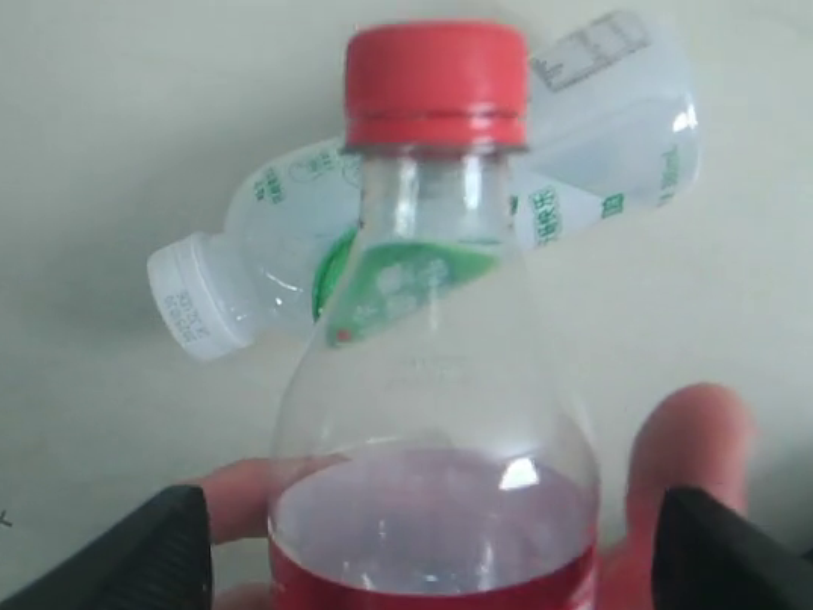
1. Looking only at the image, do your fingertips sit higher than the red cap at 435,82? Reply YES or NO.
NO.
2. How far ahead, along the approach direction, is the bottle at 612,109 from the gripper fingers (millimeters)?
127 mm ahead.
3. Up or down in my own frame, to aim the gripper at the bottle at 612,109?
In the tool frame, the vertical direction toward the bottle at 612,109 is up.
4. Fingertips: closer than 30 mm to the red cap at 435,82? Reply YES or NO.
NO.
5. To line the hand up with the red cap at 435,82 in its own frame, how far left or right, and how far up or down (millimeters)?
The alignment correction needed for the red cap at 435,82 in the gripper's frame is 1 mm left and 70 mm up.
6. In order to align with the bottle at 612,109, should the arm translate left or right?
Right, I think.
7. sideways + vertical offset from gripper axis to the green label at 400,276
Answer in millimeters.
It's 6 mm left and 42 mm up in the gripper's frame.
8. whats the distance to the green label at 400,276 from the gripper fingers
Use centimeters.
Around 4 cm to the green label at 400,276.
